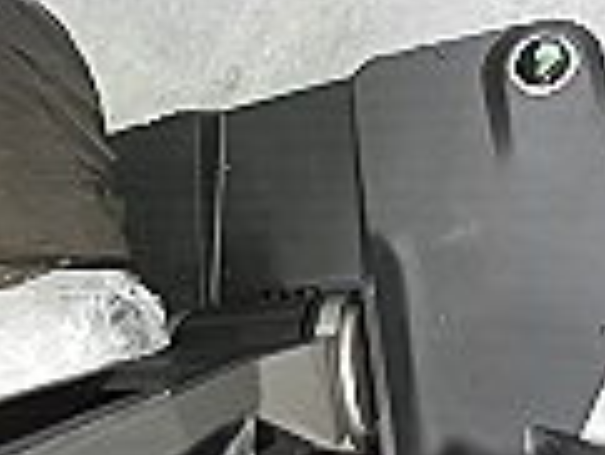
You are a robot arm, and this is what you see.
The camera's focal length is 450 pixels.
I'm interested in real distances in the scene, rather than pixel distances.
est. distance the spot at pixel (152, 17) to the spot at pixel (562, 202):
80.8cm.
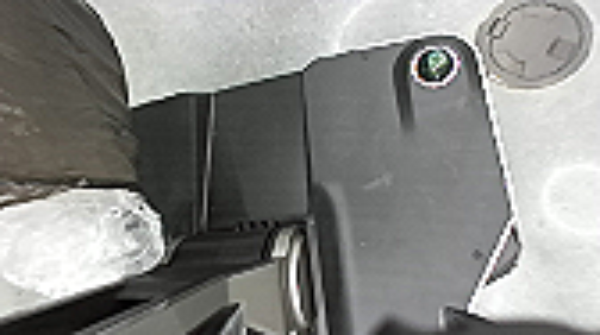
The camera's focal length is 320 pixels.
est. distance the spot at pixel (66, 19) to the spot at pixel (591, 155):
79.5cm.
